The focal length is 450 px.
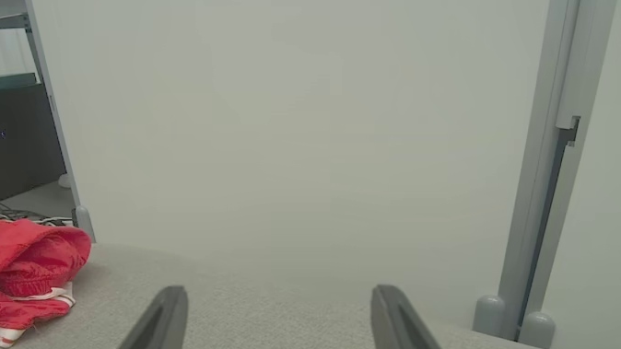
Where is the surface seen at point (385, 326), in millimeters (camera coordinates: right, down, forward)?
(16, 32, 93)

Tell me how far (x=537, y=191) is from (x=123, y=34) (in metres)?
0.770

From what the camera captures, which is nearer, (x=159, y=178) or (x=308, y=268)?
(x=308, y=268)

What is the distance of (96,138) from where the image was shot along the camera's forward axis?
1.032 m

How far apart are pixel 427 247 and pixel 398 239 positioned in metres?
0.046

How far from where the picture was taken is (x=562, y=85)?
1.908 ft

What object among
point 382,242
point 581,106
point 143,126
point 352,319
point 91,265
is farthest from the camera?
point 143,126

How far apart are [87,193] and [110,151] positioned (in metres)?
0.168

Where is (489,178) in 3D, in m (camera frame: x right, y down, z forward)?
(0.241, 0.008, 0.645)

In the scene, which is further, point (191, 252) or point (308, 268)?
point (191, 252)

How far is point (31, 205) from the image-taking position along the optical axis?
6.359 ft

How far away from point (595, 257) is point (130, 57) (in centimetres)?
84.9

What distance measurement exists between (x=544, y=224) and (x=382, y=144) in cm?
24.6

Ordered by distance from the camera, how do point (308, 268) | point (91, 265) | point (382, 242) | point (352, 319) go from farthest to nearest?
point (308, 268) → point (382, 242) → point (91, 265) → point (352, 319)

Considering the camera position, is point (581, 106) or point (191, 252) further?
point (191, 252)

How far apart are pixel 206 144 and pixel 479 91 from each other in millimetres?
484

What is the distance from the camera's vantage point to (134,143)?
97.5cm

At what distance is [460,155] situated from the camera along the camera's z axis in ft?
2.153

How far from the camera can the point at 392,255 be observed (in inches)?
29.31

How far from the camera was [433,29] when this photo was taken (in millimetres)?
639

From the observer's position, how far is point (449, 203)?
0.679m

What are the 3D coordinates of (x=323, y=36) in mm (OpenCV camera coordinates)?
(17, -198, 713)

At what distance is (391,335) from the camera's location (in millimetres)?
89
